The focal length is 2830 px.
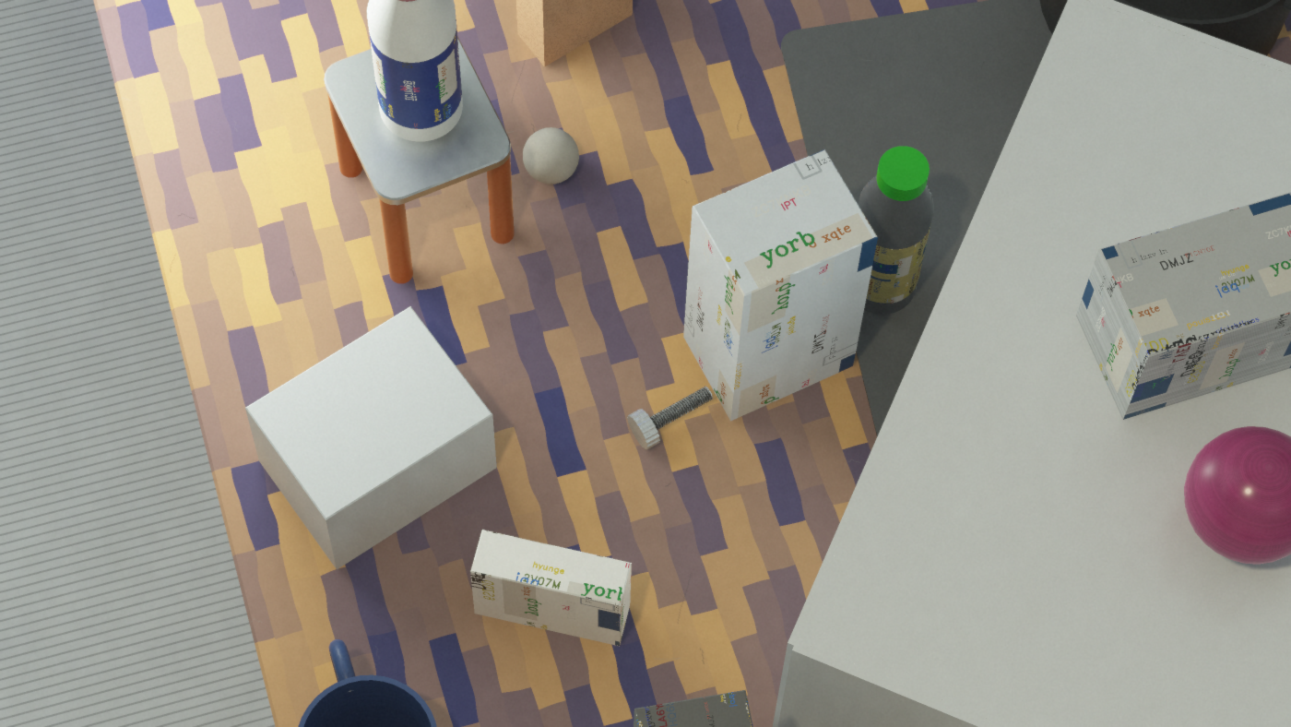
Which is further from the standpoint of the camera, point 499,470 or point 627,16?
point 627,16

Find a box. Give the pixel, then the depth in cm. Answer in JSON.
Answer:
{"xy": [373, 436], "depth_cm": 166.1}

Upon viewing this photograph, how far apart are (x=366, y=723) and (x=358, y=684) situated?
0.228 feet

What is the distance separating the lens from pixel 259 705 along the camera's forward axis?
7.835 ft

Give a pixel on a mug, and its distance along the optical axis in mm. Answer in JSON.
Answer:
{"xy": [364, 699], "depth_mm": 1617}

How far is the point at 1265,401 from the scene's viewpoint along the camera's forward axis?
1.469m

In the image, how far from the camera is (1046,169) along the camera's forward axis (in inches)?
60.11

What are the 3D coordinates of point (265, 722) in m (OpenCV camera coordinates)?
(-0.320, 0.302, 2.382)

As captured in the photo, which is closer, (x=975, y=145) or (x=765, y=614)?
(x=765, y=614)

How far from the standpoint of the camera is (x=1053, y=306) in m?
1.491

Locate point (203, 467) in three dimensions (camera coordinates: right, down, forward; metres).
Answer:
(-0.387, 0.091, 2.482)

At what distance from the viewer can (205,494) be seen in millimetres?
2471

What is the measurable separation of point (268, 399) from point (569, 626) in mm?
223

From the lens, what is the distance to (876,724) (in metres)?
1.446

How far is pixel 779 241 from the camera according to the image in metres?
1.618

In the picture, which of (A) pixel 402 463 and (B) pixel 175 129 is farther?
(B) pixel 175 129

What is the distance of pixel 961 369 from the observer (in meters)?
1.474

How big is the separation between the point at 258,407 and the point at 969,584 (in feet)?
1.540

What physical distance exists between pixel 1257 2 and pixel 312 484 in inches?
28.36
